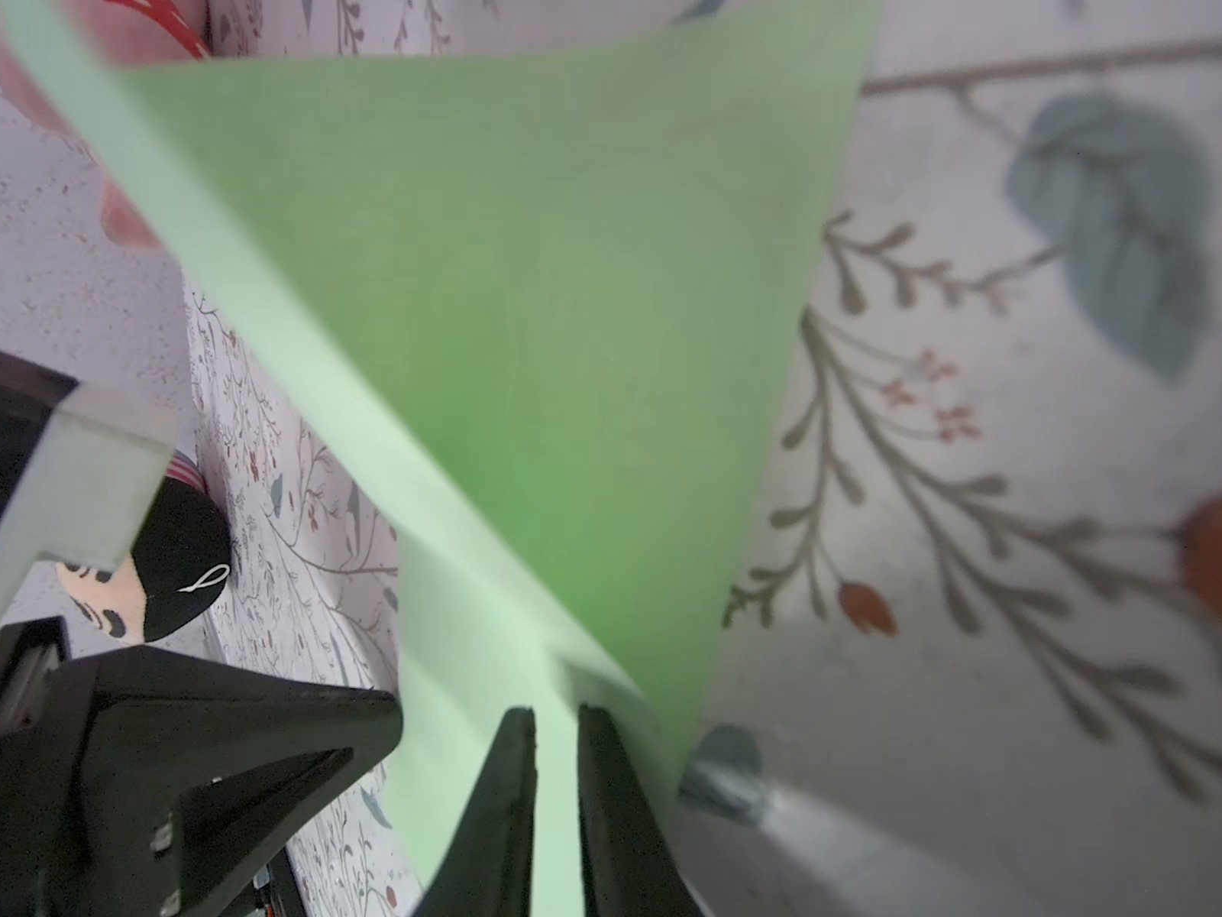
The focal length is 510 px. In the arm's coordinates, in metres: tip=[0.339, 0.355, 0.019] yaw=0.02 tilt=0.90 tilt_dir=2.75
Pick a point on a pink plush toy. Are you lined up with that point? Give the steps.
Pink plush toy: pixel (139, 33)
Going straight down, the gripper lands at: (587, 718)
Offset right in the picture ≈ -0.198 m
Offset up in the picture ≈ 0.179 m
Picture right, in the arm's axes = (cos(yaw), sin(yaw)) = (cos(0.02), sin(0.02)) = (1.000, 0.020)
Picture up, in the arm's axes = (-sin(yaw), cos(yaw)) = (-0.020, 1.000)
Move = offset right · picture right + offset up · picture up = -0.198 · (1.000, 0.020) + 0.179 · (-0.020, 1.000) = (-0.202, 0.175) m
Target = tip + move = (0.339, 0.355) + (-0.202, 0.175) = (0.137, 0.530) m
Distance to move = √((-0.202)² + 0.175²) = 0.267 m
Lined up (within 0.02 m)? 0.267 ≥ 0.02, so no
